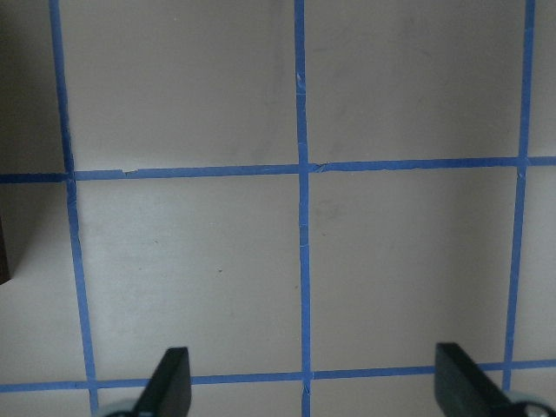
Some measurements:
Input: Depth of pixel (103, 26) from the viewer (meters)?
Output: Roughly 0.403 meters
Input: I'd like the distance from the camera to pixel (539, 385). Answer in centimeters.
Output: Roughly 47.9 centimeters
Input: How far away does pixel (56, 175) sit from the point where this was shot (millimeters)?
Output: Roughly 423 millimeters
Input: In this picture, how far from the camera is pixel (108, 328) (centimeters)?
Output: Roughly 45.1 centimeters
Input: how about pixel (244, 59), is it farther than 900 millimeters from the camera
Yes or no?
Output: No
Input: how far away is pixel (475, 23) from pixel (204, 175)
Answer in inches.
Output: Roughly 12.7 inches
